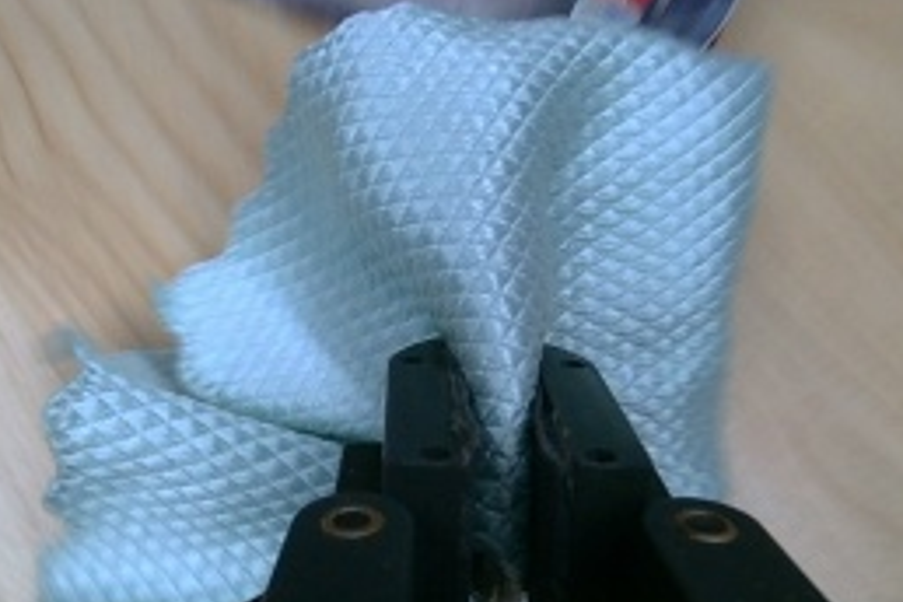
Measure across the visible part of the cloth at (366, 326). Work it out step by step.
Physical span ≈ 8.5 cm
Opposite edges: (163, 317), (726, 344)
Span in pixels = sqrt((726 - 163)^2 + (344 - 317)^2) = 564 px
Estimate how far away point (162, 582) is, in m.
0.10
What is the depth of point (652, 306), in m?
0.10
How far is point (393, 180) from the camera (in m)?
0.09
